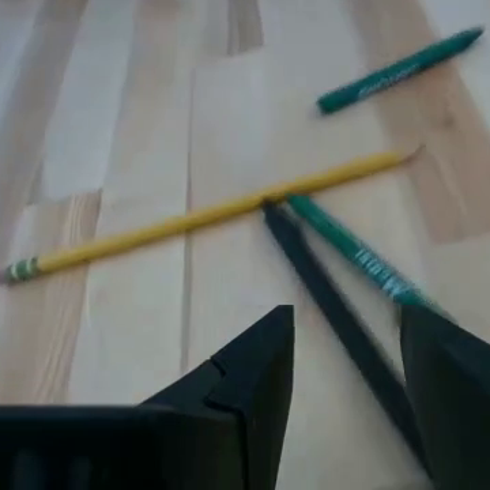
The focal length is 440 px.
In a horizontally flipped copy of this photo, which side of the yellow pencil at pixel x=211, y=211 would the green crayon at pixel x=355, y=252 be on: right or left?
left

Does nudging the yellow pencil at pixel x=211, y=211 on its right side, as the camera sees it, move it closer or farther, relative to the black pen at pixel x=334, y=313?
farther

Is it false that the green crayon at pixel x=355, y=252 sits left of the photo's centre?
yes

If a horizontal line swept up the image from its bottom edge, which would it touch first, the black pen at pixel x=334, y=313 or the yellow pencil at pixel x=211, y=211?
the black pen

